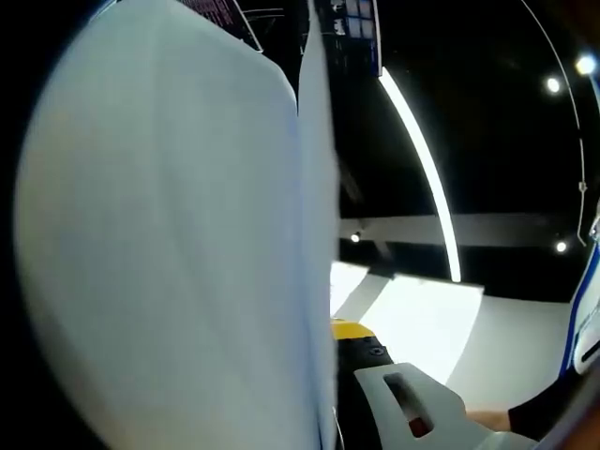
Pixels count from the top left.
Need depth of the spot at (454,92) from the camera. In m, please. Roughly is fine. The distance from the camera to the spot at (454,92) is 1.3 meters.
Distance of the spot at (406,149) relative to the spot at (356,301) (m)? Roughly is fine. Between the spot at (356,301) and the spot at (406,149), the distance is 2.7 meters.
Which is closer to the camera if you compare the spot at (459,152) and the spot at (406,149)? The spot at (459,152) and the spot at (406,149) differ in depth, and the closer of them is the spot at (459,152).
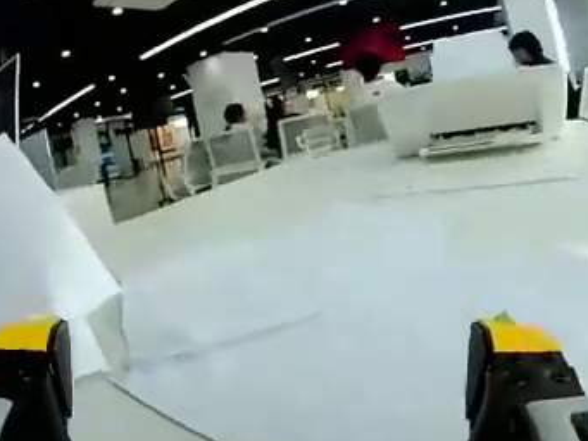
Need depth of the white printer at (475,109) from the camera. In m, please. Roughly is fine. The distance from the camera to the white printer at (475,109) is 0.7 meters.
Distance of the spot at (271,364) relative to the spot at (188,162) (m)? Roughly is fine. Between the spot at (188,162) and the spot at (271,364), the distance is 3.4 meters.
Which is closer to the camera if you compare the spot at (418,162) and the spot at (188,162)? The spot at (418,162) and the spot at (188,162) differ in depth, and the closer of them is the spot at (418,162).
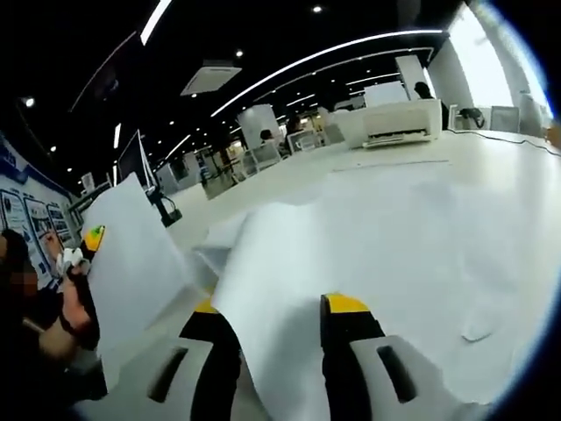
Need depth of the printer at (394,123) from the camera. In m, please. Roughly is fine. The distance from the camera to the printer at (394,123) is 0.5 meters.
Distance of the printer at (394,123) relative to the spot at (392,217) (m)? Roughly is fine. Between the spot at (392,217) and the printer at (394,123), the distance is 0.6 meters.
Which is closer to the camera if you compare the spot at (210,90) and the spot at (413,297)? The spot at (210,90) and the spot at (413,297) differ in depth, and the closer of them is the spot at (413,297).
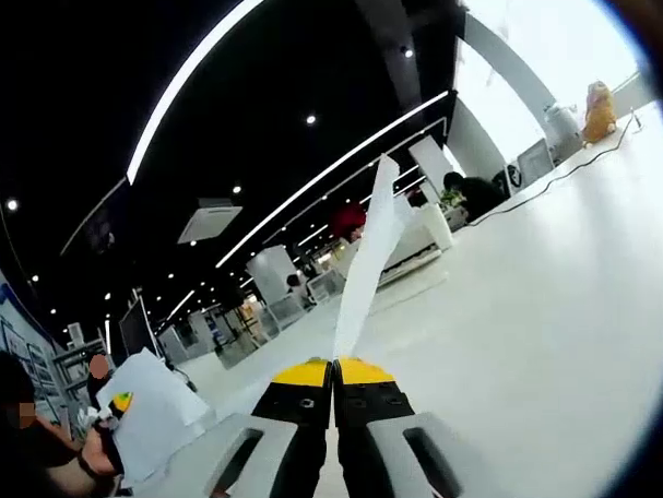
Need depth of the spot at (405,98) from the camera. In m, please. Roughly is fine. The distance from the camera to the spot at (405,98) is 3.3 meters.
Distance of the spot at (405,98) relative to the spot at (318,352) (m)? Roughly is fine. Between the spot at (318,352) and the spot at (405,98), the distance is 4.2 meters.
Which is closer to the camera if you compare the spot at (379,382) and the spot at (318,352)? The spot at (379,382) and the spot at (318,352) differ in depth, and the closer of them is the spot at (379,382).
